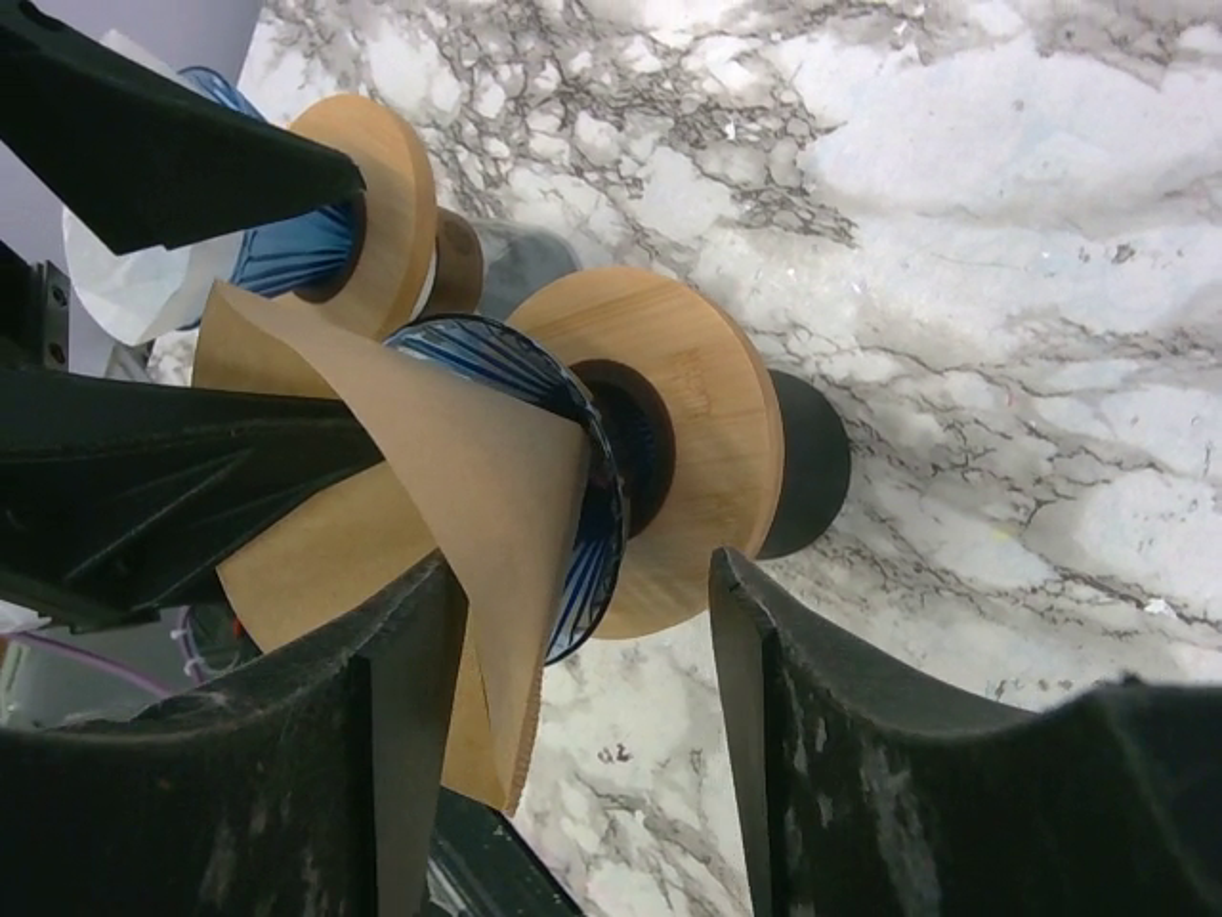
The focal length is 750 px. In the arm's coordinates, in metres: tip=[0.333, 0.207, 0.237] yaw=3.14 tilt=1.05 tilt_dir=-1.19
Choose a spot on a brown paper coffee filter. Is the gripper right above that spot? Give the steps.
Brown paper coffee filter: pixel (482, 472)
Spot straight below the gripper: (876, 531)
Offset right in the image ≈ -0.018 m
Offset up in the image ≈ 0.018 m
Image right, in the arm's axes = (cos(yaw), sin(yaw)) = (cos(3.14), sin(3.14)) = (-1.000, 0.002)
Image up, in the arm's axes = (-sin(yaw), cos(yaw)) = (-0.002, -1.000)
Move = offset right × image right + offset up × image up = -0.018 × (-1.000, 0.002) + 0.018 × (-0.002, -1.000) = (0.018, -0.018) m
Target = tip + move = (0.333, 0.207) + (0.018, -0.018) = (0.351, 0.189) m
Distance to move = √(0.018² + (-0.018)²) = 0.025 m
Lined up (within 0.02 m)? 0.025 ≥ 0.02, so no
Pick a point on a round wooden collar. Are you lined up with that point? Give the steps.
Round wooden collar: pixel (631, 316)
Spot straight below the gripper: (876, 531)
Offset right in the image ≈ -0.036 m
Offset up in the image ≈ 0.072 m
Image right, in the arm's axes = (cos(yaw), sin(yaw)) = (cos(3.14), sin(3.14)) = (-1.000, 0.002)
Image up, in the arm's axes = (-sin(yaw), cos(yaw)) = (-0.002, -1.000)
Move = offset right × image right + offset up × image up = -0.036 × (-1.000, 0.002) + 0.072 × (-0.002, -1.000) = (0.036, -0.072) m
Target = tip + move = (0.333, 0.207) + (0.036, -0.072) = (0.369, 0.135) m
Distance to move = √(0.036² + (-0.072)²) = 0.080 m
Lined up (within 0.02 m)? 0.080 ≥ 0.02, so no
